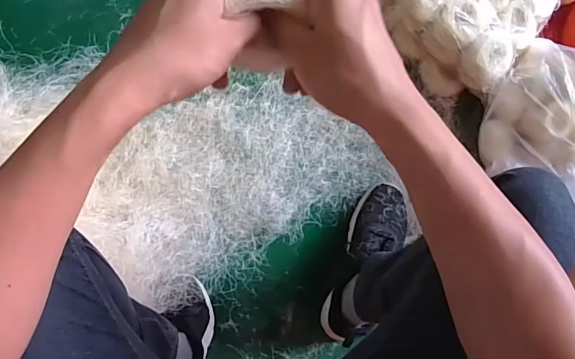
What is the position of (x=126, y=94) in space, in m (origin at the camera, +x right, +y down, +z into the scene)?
(-0.091, -0.048, 0.244)

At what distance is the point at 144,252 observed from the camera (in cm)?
71.6

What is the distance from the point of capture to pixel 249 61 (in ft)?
1.022

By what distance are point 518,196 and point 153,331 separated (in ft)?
1.475

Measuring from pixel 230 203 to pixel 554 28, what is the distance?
863mm

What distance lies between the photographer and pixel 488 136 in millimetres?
806

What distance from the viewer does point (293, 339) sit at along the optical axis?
80.4 cm

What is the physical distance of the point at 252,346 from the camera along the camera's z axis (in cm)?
79.9

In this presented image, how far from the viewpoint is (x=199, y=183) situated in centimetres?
78.5

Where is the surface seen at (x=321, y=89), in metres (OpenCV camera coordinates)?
(0.022, -0.058, 0.290)

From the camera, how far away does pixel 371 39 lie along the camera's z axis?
275 millimetres

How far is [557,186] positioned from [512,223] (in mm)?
120

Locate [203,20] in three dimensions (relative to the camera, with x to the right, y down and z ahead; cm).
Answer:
(-5.0, -9.8, 26.5)

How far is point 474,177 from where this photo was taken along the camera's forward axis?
0.275m

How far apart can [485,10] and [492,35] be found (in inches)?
1.90

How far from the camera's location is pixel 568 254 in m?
0.343
